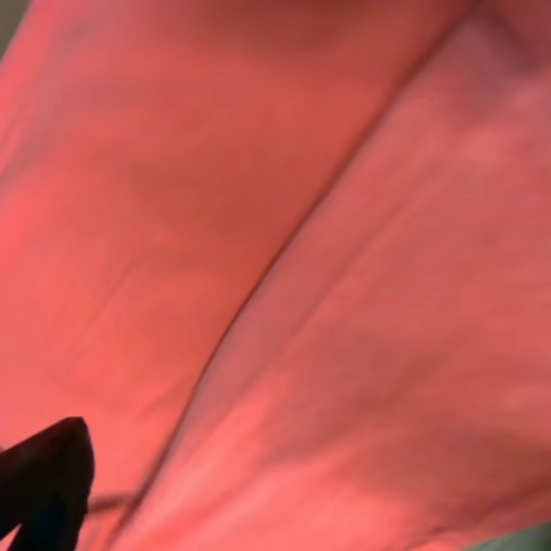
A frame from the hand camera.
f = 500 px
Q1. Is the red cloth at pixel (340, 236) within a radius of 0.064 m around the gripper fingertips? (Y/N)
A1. N.

